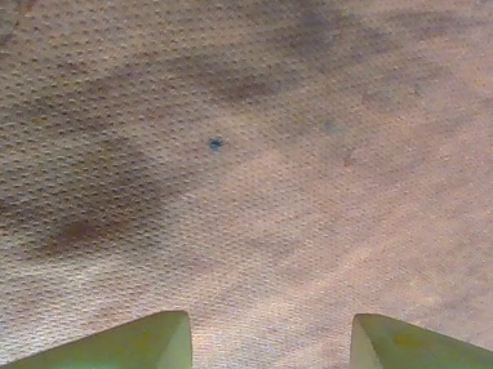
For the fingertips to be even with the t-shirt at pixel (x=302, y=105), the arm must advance 32 millimeters.
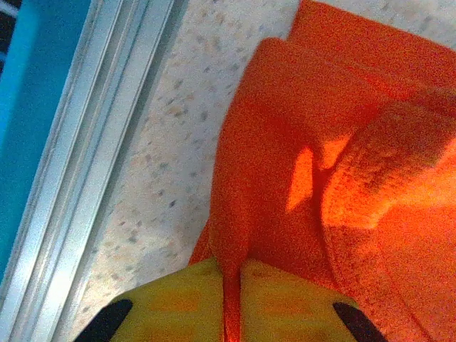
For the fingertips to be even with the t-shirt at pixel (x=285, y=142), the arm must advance 17 millimeters.
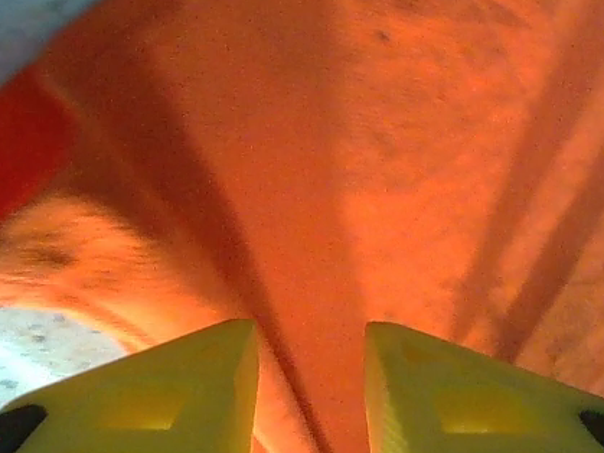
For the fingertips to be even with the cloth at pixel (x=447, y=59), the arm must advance 111 millimeters.
